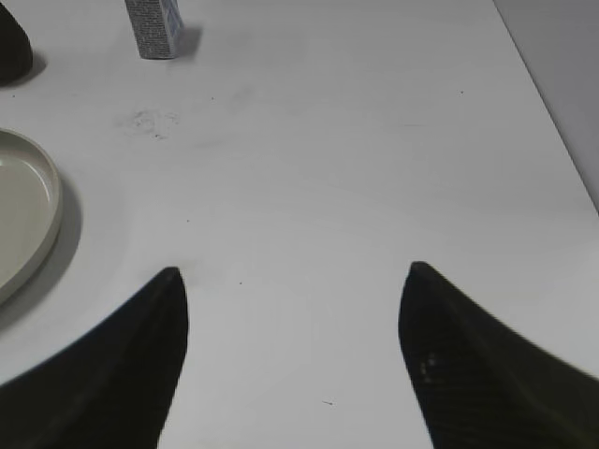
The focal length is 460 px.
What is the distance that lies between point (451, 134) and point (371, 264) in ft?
0.605

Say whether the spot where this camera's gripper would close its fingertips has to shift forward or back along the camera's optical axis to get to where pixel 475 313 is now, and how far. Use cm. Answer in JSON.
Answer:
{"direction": "back", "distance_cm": 2.6}

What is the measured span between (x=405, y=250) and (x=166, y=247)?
0.210m

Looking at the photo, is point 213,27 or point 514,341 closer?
point 514,341

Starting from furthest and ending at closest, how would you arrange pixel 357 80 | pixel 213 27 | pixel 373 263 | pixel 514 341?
pixel 213 27 > pixel 357 80 > pixel 373 263 > pixel 514 341

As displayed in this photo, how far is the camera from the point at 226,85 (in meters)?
0.548

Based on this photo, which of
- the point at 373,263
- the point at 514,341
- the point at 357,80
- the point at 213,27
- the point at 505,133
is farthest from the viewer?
the point at 213,27

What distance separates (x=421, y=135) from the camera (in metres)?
0.483

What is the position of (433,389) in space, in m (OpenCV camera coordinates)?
(0.029, 0.040, 0.102)

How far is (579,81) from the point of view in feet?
1.505

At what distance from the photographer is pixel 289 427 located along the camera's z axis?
1.032 feet

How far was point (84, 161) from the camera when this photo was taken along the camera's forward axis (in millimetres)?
479

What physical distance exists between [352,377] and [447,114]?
1.002 feet

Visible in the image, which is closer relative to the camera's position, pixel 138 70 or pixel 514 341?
pixel 514 341

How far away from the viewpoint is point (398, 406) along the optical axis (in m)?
0.320

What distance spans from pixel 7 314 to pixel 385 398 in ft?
0.993

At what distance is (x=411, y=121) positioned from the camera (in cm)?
49.8

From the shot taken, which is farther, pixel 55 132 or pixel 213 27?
pixel 213 27

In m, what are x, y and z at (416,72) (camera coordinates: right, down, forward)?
(0.138, -0.161, 0.550)

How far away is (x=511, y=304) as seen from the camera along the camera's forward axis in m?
0.359

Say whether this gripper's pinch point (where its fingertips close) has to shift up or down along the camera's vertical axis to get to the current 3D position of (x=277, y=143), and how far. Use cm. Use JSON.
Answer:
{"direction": "up", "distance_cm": 9.3}

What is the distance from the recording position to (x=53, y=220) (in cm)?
38.9

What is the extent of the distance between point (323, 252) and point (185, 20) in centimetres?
42.9

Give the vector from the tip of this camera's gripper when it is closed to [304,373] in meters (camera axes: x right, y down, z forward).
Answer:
(0.003, 0.096, 0.215)

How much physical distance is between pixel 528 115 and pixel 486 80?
69 millimetres

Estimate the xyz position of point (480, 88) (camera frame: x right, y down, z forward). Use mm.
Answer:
(204, -136, 527)

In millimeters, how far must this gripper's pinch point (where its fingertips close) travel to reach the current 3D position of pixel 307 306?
253
